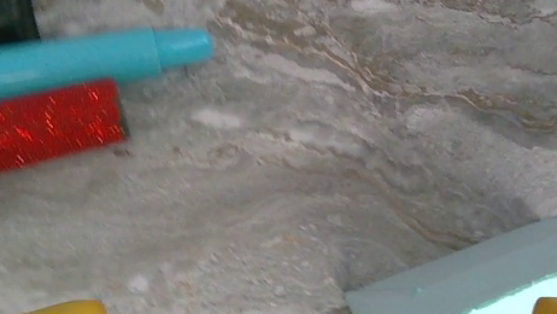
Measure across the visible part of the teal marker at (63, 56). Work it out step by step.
True size ≈ 2.8 cm
Edges: (61, 39), (67, 84)
Apparent size = sqrt((67 - 61)^2 + (84 - 39)^2) = 45 px
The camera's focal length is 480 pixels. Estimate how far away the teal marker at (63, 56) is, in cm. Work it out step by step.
Distance from the camera = focal length * true size / apparent size = 480 * 2.8 / 45 = 29.9 cm
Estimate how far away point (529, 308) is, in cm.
20.6
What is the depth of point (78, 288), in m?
0.27
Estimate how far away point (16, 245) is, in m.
0.27
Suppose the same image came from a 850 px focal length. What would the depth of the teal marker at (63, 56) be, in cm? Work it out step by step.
Distance from the camera = focal length * true size / apparent size = 850 * 2.8 / 45 = 52.9 cm
